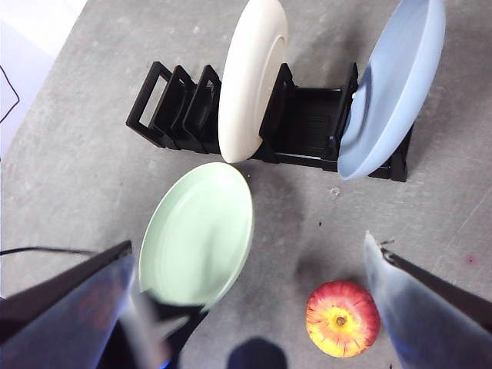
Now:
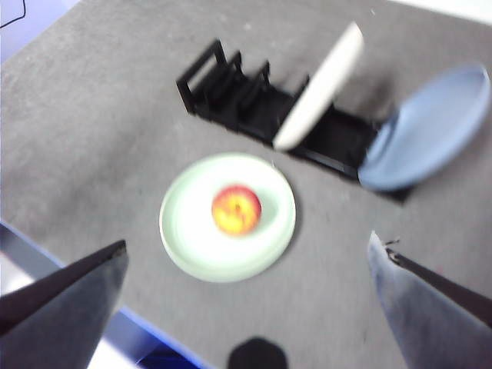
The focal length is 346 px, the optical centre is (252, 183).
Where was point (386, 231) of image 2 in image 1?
[390, 220]
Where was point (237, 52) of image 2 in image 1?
[178, 67]
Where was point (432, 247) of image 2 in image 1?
[453, 224]
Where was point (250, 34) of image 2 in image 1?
[201, 36]
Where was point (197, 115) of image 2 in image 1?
[166, 147]
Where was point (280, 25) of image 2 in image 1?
[228, 13]
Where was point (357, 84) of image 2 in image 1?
[322, 46]
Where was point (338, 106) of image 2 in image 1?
[302, 82]
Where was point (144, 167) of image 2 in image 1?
[130, 219]
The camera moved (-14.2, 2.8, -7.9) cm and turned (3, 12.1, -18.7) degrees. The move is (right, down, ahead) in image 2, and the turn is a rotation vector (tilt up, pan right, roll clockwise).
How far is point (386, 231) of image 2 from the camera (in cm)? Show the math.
In image 1: (390, 220)
Lens distortion: small
With the camera's turn undone = (390, 220) rotated by (-3, -12.1, 18.7) degrees = (292, 265)
Shift in x = 292 − 386 = -94 px
Pixels from centre = 292 − 252 = 40 px
Depth = (focal length × move right − pixels from centre × move ahead) ÷ shift = (346 × (-14.2) − 40 × (-7.9)) ÷ (-94) = (-4913.2 − (-316)) ÷ (-94) = -4597.2 ÷ (-94) = 48.9 cm
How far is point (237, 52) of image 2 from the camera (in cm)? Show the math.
In image 1: (178, 67)
Lens distortion: small
With the camera's turn undone = (178, 67) rotated by (-3, -12.1, 18.7) degrees = (142, 50)
Shift in x = 142 − 237 = -95 px
Pixels from centre = 142 − 252 = -110 px
Depth = (focal length × move right − pixels from centre × move ahead) ÷ shift = (346 × (-14.2) − (-110) × (-7.9)) ÷ (-95) = (-4913.2 − 869) ÷ (-95) = -5782.2 ÷ (-95) = 60.9 cm
